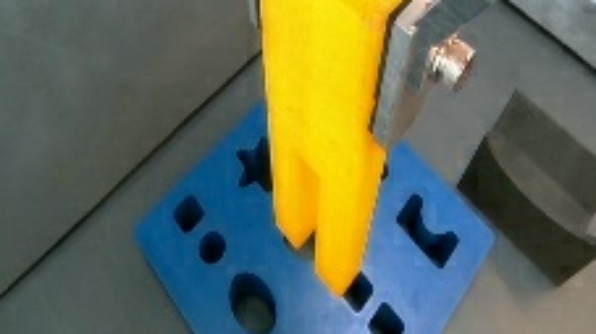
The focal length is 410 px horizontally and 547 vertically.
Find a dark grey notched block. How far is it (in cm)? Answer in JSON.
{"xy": [544, 188], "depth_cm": 43.5}
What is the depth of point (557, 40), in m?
0.53
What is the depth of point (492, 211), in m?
0.41
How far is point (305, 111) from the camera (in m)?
0.16
